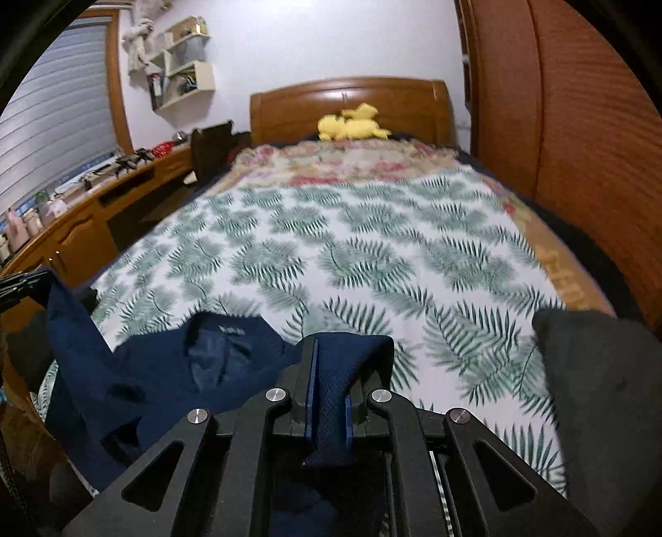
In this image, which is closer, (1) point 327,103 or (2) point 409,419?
(2) point 409,419

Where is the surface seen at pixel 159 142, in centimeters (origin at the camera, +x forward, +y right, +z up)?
(165.3, -154.3, 124.8)

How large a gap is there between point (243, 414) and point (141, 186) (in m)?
1.789

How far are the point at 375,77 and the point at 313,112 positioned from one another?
0.512 meters

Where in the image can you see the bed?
(483,330)

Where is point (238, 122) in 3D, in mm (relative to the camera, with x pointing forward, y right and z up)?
(1618, -729, 1243)

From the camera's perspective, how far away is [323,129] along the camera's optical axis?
1464mm

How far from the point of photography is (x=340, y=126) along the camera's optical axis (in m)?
1.433

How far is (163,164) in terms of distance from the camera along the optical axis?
1.377 meters

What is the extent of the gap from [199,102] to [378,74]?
4.659 ft

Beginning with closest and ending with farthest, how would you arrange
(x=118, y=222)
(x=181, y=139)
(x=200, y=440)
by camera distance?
(x=200, y=440) < (x=118, y=222) < (x=181, y=139)

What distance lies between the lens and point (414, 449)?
0.055 m

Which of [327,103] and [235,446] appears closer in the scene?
[235,446]

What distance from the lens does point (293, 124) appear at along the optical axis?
1.548 metres

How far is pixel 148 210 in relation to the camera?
1.361 m

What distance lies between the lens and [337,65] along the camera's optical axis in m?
1.327

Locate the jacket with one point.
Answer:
(166, 364)

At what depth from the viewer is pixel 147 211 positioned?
1.357 meters

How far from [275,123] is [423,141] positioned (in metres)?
1.053
